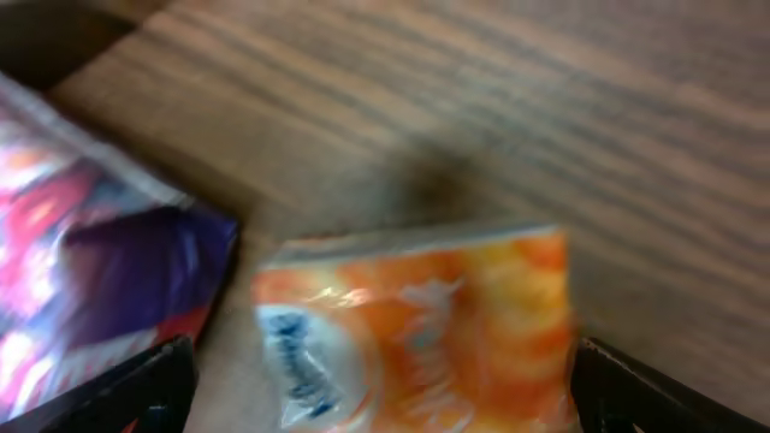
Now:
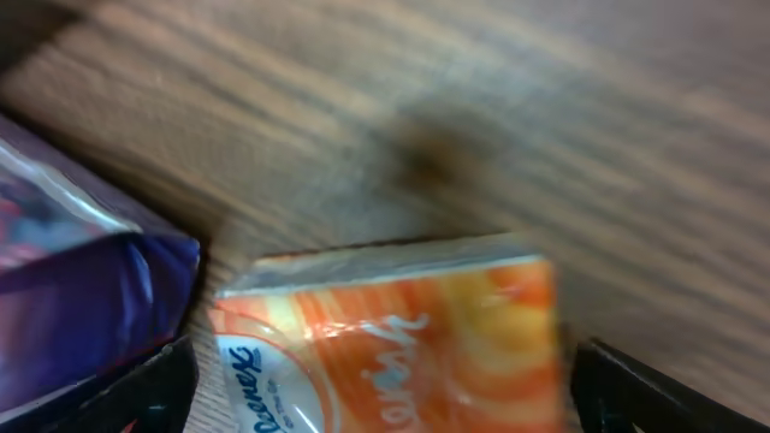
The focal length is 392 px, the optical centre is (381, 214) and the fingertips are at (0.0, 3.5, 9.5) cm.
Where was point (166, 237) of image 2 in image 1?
[208, 215]
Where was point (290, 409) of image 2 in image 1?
[329, 372]
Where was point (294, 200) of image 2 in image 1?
[319, 186]
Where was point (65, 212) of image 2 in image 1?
[127, 185]
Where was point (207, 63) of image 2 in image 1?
[242, 63]
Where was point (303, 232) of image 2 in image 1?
[328, 217]
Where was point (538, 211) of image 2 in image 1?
[545, 194]
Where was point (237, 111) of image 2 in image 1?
[268, 105]
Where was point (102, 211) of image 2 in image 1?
[155, 187]
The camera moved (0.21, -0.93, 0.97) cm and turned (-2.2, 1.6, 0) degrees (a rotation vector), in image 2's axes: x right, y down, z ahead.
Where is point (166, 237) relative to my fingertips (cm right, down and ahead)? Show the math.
Same point in image 1: (208, 215)
Lens distortion: small
With the camera's turn undone = (208, 215) rotated by (2.2, -1.6, 0) degrees = (195, 200)
Disparity in y = 200 - 237 = -37 px
Pixels from centre = 200 - 214 = -14 px
Depth = (focal length * move down - pixels from centre * move ahead) / disparity = (392 * (-0.93) - (-14) * 0.97) / (-37) = (-364.56 - (-13.58)) / (-37) = -350.98 / (-37) = 9.5 cm
Right of the camera = (x - centre x) * depth / focal length = (166 - 381) * 9.5 / 392 = -5.2 cm
Down from the camera = (y - centre y) * depth / focal length = (237 - 214) * 9.5 / 392 = 0.6 cm
Offset = (right, down, depth) - fingertips = (-5.2, 0.6, 9.5) - (0.0, 3.5, 9.5) = (-5.2, -2.9, 0.0) cm
Between the fingers? no
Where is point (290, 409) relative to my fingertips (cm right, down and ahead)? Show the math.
Same point in image 1: (329, 372)
Lens distortion: small
With the camera's turn undone = (329, 372) rotated by (2.2, -1.6, 0) degrees = (319, 355)
Disparity in y = 355 - 409 = -54 px
Pixels from centre = 355 - 214 = 141 px
Depth = (focal length * move down - pixels from centre * move ahead) / disparity = (392 * (-0.93) - 141 * 0.97) / (-54) = (-364.56 - 136.77) / (-54) = -501.33 / (-54) = 9.3 cm
Right of the camera = (x - centre x) * depth / focal length = (290 - 381) * 9.3 / 392 = -2.2 cm
Down from the camera = (y - centre y) * depth / focal length = (409 - 214) * 9.3 / 392 = 4.6 cm
Offset = (right, down, depth) - fingertips = (-2.2, 4.6, 9.3) - (0.0, 3.5, 9.5) = (-2.2, 1.1, -0.2) cm
Between the fingers? maybe
